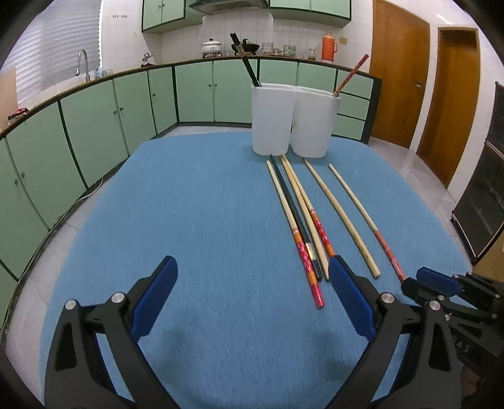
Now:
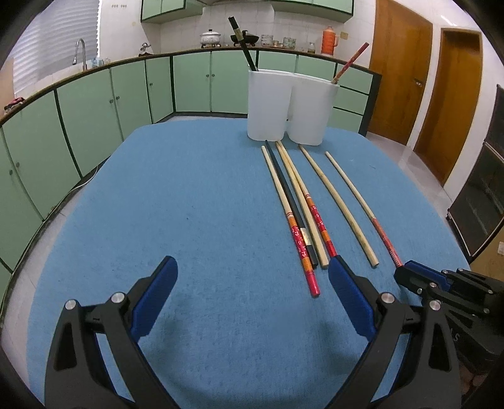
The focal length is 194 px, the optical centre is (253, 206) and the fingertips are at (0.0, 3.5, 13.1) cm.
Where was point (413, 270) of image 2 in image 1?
[422, 282]
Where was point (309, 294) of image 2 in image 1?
[314, 306]
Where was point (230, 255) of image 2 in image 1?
[239, 271]
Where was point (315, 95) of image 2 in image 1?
[318, 109]
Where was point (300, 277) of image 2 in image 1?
[306, 291]
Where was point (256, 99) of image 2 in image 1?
[260, 114]
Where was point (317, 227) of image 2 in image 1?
[321, 242]
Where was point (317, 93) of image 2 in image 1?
[320, 107]
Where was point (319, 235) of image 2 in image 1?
[324, 249]
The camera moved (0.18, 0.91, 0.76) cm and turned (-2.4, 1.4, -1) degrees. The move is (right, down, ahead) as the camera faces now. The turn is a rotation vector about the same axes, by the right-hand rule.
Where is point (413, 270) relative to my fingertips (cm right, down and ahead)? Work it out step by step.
In image 1: (422, 282)
Lens distortion: too large to triangulate
Depth by eye ≈ 12.5 cm
Right of the camera ≈ 14.8 cm
Down from the camera ≈ 5.9 cm
From the fingertips = (right, down, depth) - fingertips = (14.8, 5.9, 12.5) - (0.0, 3.5, 13.1) = (14.8, 2.4, -0.6) cm
Would the fingertips close on that exact spot? no
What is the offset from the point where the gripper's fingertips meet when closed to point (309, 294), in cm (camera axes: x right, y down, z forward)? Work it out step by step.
In image 1: (314, 306)
Lens distortion: too large to triangulate
Depth by eye ≈ 13.5 cm
Right of the camera ≈ 4.3 cm
Down from the camera ≈ 6.9 cm
From the fingertips = (right, down, depth) - fingertips = (4.3, 6.9, 13.5) - (0.0, 3.5, 13.1) = (4.3, 3.4, 0.4) cm
Would the fingertips close on that exact spot? no
